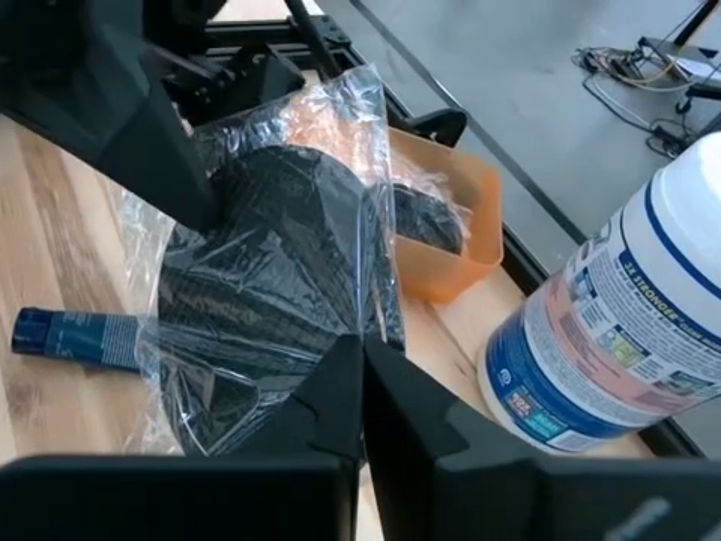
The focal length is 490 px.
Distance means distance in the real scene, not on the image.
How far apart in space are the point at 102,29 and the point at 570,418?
1.063 feet

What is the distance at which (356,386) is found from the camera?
79 mm

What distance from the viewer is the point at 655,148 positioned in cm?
277.2

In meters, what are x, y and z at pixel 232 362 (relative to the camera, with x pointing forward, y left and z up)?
(0.137, 0.037, -0.027)

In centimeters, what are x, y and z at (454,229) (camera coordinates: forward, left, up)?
(41.5, -7.6, 3.4)

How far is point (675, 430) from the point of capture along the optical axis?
0.396m

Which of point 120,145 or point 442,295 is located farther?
point 442,295

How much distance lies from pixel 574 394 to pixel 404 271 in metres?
0.147

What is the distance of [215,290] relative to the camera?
0.141m

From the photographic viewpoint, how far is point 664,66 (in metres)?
3.210

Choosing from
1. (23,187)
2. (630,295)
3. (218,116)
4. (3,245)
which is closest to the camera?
(218,116)

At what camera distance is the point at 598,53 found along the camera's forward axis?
326.5 centimetres

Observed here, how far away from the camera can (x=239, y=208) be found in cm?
14.3

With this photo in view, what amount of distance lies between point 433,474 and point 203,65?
20.5cm

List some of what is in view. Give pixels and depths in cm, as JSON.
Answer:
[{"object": "grey pot", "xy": [260, 241], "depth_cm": 14.0}]

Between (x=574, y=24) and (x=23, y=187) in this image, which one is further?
(x=574, y=24)

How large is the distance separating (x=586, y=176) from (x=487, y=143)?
0.499m

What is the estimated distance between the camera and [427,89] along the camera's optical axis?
247.1 centimetres
